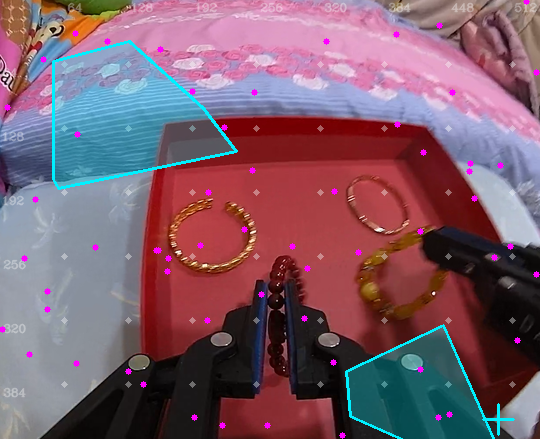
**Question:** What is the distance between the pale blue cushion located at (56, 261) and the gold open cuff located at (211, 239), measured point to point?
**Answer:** ~130 mm.

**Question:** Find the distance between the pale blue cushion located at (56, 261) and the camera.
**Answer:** ~158 mm.

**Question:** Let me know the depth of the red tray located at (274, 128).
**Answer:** ~205 mm.

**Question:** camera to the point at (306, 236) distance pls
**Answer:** ~194 mm.

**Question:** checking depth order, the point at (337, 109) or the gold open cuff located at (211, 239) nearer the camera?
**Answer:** The gold open cuff located at (211, 239).

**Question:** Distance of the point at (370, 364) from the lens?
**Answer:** ~65 mm.

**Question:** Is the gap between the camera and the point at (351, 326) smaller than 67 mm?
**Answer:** No.

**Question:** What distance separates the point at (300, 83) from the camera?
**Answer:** ~267 mm.

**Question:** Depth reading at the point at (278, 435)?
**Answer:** ~114 mm.

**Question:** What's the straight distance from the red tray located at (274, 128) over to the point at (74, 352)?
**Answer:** ~222 mm.

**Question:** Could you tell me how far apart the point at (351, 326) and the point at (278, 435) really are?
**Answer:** ~83 mm.

